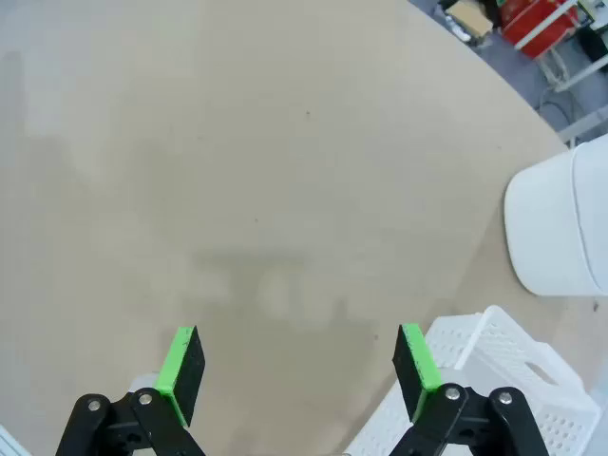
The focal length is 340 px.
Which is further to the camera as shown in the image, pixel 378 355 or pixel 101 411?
pixel 378 355

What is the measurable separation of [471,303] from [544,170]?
13.6 centimetres

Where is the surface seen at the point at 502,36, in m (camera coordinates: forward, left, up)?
(1.549, -1.156, 1.176)

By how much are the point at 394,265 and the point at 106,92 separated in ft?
0.918

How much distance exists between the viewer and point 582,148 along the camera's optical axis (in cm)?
20.6

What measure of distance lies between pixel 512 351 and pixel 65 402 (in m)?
0.355

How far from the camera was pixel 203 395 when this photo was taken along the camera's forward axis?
228mm

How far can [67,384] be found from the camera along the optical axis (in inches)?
8.15

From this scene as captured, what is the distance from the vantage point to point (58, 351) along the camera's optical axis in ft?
0.687

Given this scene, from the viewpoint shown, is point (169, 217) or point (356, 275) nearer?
point (169, 217)

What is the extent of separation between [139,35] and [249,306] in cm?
25.9

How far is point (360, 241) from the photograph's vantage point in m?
0.264

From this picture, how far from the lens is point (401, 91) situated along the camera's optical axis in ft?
0.954

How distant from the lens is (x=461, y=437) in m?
0.085

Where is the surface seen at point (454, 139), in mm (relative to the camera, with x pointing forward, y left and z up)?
(295, -140, 92)

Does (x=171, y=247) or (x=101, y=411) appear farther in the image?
(x=171, y=247)

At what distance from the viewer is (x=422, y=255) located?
10.74 inches

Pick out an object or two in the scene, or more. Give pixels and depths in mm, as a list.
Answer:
- white perforated basket (481, 375): 265 mm
